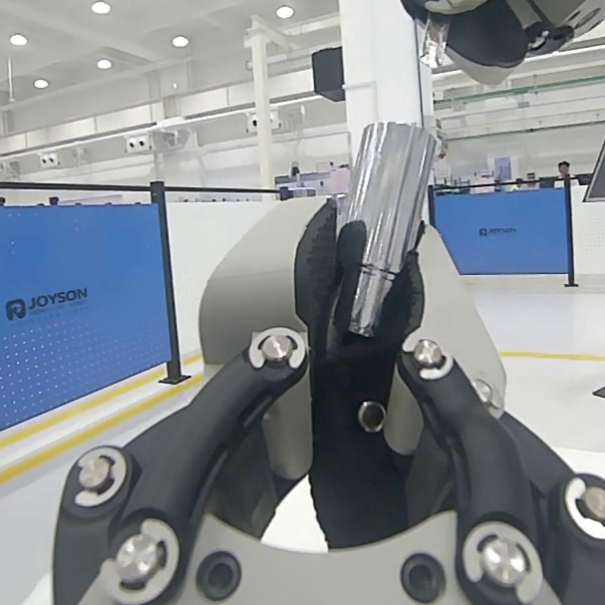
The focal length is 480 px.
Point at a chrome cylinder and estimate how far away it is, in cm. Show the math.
Pixel: (396, 153)
Endpoints: (356, 333), (402, 123)
Size in pixels = sqrt((402 - 356)**2 + (333 - 123)**2) = 215 px
Physical size ~ 5.1 cm
Distance = focal length * physical size / size in pixels = 480 * 5.1 / 215 = 11.4 cm
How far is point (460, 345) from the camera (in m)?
0.10
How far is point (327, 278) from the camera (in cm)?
11.3
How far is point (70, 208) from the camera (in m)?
2.29
